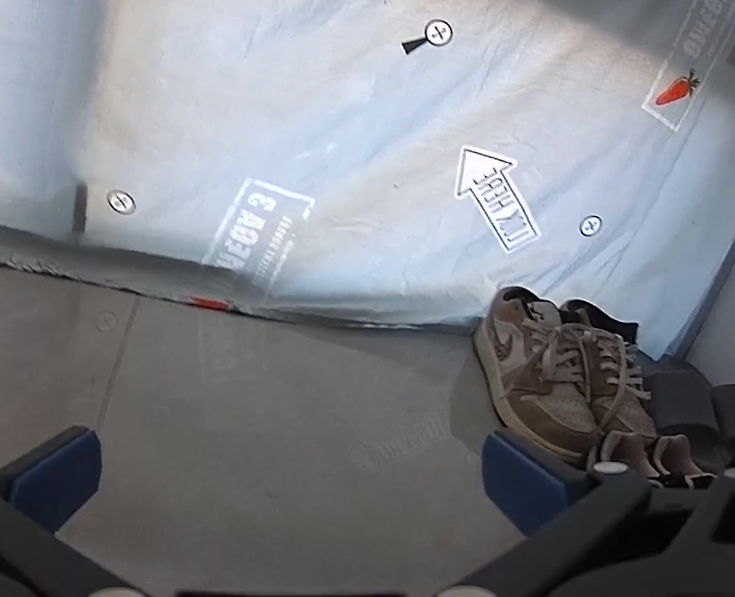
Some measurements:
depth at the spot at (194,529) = 368 mm
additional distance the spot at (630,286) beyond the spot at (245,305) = 119 mm
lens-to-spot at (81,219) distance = 594 mm
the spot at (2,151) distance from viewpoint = 536 mm
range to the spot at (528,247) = 674 mm
